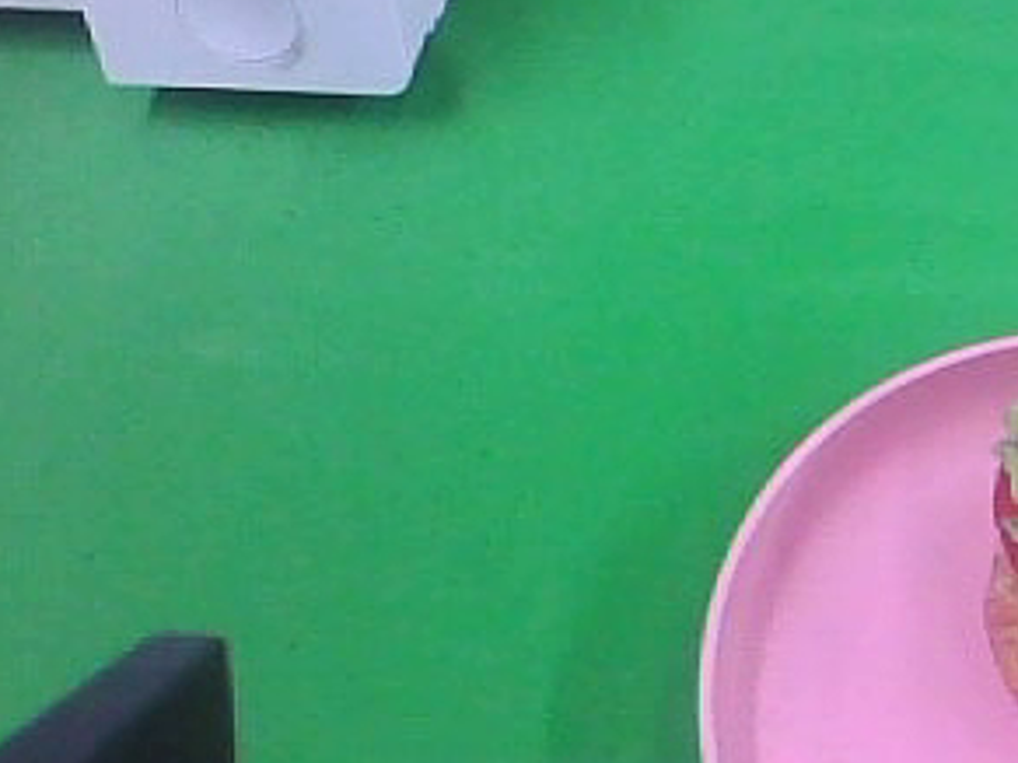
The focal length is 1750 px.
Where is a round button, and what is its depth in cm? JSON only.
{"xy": [232, 8], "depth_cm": 49.8}
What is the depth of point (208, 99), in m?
0.555
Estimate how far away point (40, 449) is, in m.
0.467
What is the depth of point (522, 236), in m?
0.517
